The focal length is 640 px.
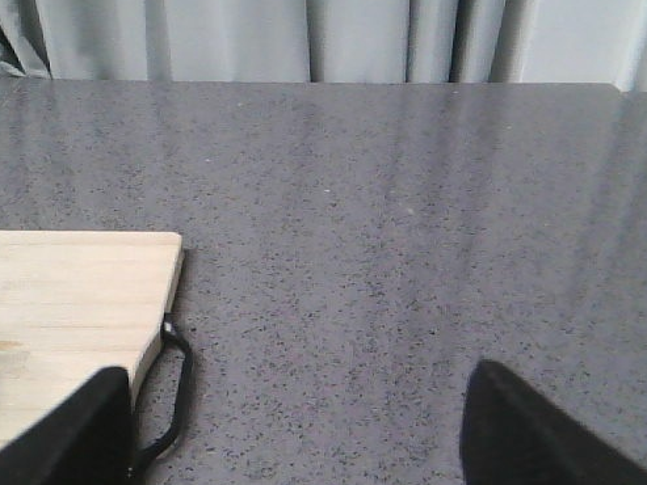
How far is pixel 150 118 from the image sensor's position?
648 mm

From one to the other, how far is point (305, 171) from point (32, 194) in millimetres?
228

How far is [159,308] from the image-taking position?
15.19 inches

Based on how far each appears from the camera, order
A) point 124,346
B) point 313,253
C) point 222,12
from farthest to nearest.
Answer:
point 222,12 → point 313,253 → point 124,346

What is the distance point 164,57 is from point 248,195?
301 millimetres

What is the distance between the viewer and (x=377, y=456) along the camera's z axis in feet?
1.067

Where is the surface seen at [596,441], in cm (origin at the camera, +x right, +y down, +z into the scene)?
(3.7, 2.7, 8.9)

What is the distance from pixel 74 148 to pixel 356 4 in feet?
1.091

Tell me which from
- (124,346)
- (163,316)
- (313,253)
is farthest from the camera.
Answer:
(313,253)

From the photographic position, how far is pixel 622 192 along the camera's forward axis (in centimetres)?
55.4

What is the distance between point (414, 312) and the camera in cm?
41.7

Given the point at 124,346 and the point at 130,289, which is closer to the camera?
the point at 124,346

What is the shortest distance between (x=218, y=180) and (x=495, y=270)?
0.243 metres

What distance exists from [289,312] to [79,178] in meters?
0.249

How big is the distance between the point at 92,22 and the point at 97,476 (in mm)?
708

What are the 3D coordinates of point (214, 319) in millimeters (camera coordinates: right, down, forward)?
(-69, 49, 406)

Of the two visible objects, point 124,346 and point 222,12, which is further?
point 222,12

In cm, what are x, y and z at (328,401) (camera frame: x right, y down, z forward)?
(0.3, 8.7, 35.4)

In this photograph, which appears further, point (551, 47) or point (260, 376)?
point (551, 47)

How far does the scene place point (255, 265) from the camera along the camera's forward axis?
1.484 ft

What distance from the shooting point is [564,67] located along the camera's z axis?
2.438ft

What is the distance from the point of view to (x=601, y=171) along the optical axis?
0.585m

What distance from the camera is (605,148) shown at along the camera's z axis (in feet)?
2.043
